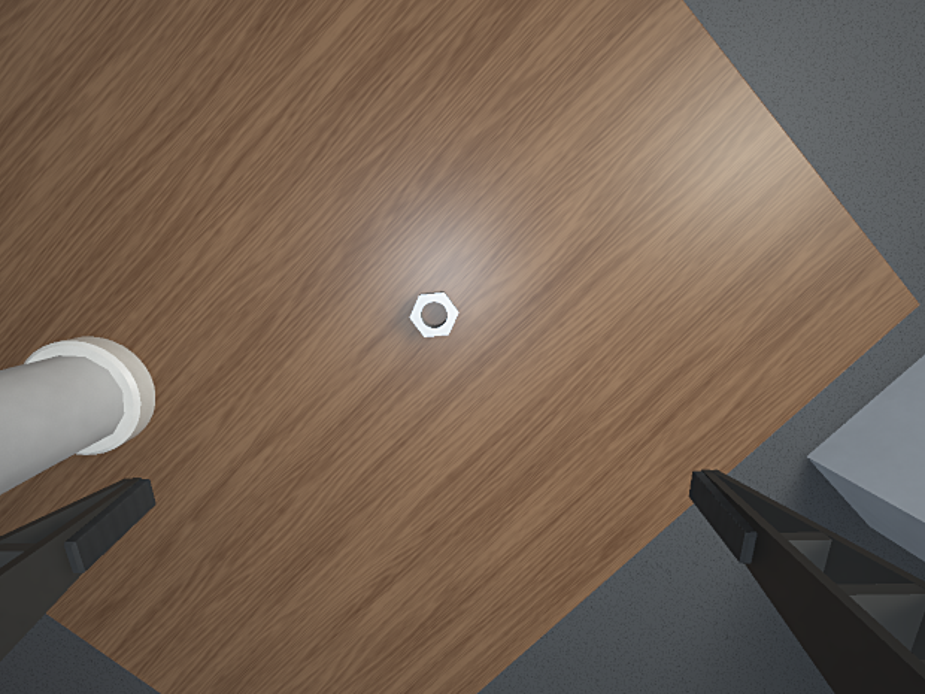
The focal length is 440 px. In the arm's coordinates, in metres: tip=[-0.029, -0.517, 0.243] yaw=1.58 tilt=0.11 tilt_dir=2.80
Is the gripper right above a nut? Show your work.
Nut: at (424, 323)
Spot straight below the gripper: (442, 316)
Error right in the picture ~ -0.014 m
Error up in the picture ~ -0.003 m
Picture right, in the arm's axes = (cos(yaw), sin(yaw)) = (cos(1.58), sin(1.58)) = (-0.009, 1.000)
Picture up, in the arm's axes = (-sin(yaw), cos(yaw)) = (-1.000, -0.009)
Move = error right * picture right + error up * picture up = -0.014 * (-0.009, 1.000) + (-0.003) * (-1.000, -0.009) = (0.003, -0.014) m
New position = tip + move = (-0.029, -0.517) + (0.003, -0.014) = (-0.026, -0.531) m
Distance to move = sqrt(0.003**2 + (-0.014)**2) = 0.014 m
Lined up (within 0.02 m)? 0.014 < 0.02, so yes
